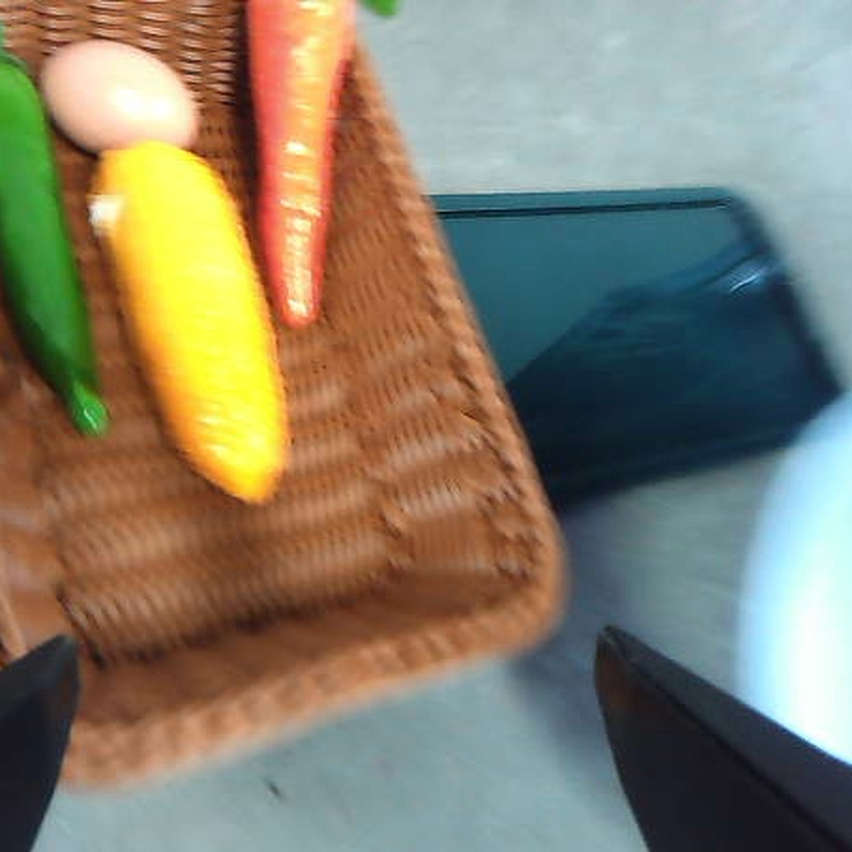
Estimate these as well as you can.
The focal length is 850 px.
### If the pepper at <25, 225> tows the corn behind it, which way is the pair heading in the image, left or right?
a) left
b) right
a

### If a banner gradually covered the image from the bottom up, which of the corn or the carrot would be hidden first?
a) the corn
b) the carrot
a

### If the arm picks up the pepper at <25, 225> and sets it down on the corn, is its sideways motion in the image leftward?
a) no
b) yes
a

